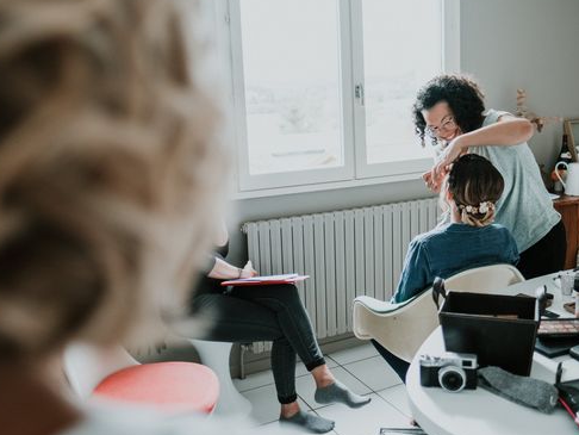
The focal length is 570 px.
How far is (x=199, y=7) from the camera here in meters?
0.40

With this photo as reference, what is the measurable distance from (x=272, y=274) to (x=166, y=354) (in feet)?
2.22

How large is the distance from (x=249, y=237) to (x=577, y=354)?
1.85 meters

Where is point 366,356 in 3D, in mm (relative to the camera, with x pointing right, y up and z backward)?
(444, -801, -3318)

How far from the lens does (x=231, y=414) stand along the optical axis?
2688 millimetres

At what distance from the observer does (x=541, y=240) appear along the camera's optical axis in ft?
7.68

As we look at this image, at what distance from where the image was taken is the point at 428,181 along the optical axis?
7.96ft

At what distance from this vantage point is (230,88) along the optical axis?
297cm

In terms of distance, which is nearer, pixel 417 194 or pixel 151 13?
pixel 151 13

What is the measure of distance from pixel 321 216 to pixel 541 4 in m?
2.17

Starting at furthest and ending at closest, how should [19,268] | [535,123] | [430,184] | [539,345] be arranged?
[535,123] → [430,184] → [539,345] → [19,268]

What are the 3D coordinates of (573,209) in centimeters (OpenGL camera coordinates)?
(177, 5, -352)

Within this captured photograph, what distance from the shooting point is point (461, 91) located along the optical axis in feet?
7.77

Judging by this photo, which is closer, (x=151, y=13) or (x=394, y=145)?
(x=151, y=13)

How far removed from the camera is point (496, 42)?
11.8 feet

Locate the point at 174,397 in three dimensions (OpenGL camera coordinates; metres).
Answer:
(-0.39, -0.61, -1.98)

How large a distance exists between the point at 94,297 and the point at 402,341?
1772mm

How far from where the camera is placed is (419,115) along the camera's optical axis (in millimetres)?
2532

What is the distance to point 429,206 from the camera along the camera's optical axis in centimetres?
345

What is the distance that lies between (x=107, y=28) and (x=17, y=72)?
0.18 feet

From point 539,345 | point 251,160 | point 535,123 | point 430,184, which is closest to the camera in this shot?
point 539,345

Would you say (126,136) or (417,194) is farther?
(417,194)

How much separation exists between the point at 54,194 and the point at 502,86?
377 centimetres
